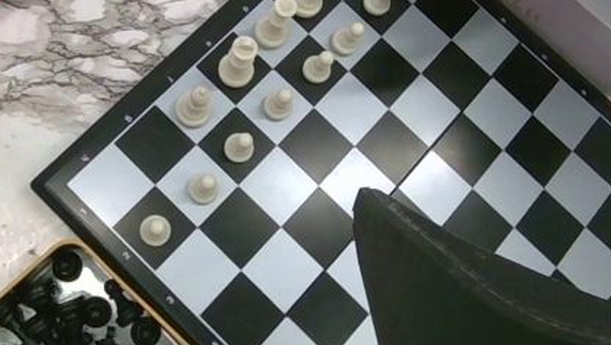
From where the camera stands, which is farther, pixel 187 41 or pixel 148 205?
pixel 187 41

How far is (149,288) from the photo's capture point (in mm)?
320

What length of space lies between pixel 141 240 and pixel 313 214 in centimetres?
9.4

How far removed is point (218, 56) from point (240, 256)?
112 millimetres

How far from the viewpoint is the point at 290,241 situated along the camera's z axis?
0.346m

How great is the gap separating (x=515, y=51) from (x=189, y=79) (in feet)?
0.664

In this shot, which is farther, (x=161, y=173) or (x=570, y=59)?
(x=570, y=59)

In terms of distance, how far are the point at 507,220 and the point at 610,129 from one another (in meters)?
0.093

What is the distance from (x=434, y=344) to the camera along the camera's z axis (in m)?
0.108

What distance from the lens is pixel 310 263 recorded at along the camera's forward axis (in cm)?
34.7

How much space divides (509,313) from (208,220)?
26.2cm

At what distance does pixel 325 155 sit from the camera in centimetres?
36.0

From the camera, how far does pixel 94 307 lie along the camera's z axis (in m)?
0.315

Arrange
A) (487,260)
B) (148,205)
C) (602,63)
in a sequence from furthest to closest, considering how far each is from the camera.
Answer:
(602,63), (148,205), (487,260)

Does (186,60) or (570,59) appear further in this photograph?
(570,59)

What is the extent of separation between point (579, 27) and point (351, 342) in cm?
22.8

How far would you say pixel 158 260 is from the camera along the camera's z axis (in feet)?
1.063

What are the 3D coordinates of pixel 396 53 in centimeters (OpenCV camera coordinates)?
(5.3, -7.1, 38.5)

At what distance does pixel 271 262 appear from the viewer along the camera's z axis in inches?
13.41

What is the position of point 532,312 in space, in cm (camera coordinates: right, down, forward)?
(2.7, 1.7, 8.4)

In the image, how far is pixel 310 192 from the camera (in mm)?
354

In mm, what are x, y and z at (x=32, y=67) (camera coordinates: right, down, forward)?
(-155, -59, 338)

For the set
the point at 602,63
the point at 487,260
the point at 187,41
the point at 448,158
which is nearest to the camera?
the point at 487,260
